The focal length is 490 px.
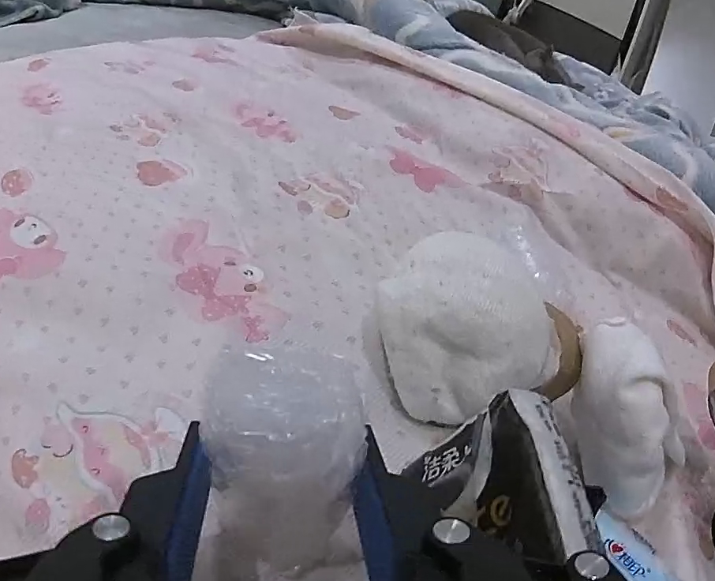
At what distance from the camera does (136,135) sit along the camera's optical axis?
0.961 ft

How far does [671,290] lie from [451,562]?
0.327m

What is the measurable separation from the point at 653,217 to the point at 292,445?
334 millimetres

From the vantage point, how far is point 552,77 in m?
0.751

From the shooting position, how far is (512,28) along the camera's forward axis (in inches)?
31.17

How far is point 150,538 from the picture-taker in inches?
2.73

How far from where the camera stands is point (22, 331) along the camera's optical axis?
15.7 centimetres

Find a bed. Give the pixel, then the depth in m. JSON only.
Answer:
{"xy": [156, 203], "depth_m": 0.238}

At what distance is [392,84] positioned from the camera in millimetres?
435

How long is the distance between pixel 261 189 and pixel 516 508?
22.2 cm

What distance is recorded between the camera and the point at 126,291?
18.5 centimetres

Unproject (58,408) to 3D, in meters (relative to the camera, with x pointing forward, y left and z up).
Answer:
(0.138, 0.100, -0.040)

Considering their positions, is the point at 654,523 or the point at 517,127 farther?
the point at 517,127

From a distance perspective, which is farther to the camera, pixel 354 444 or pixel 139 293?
pixel 139 293

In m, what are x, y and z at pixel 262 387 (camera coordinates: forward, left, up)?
(0.099, 0.020, -0.020)

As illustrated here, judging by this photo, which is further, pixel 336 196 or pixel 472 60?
pixel 472 60

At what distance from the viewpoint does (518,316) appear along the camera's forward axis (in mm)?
161

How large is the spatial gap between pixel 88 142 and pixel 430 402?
265mm
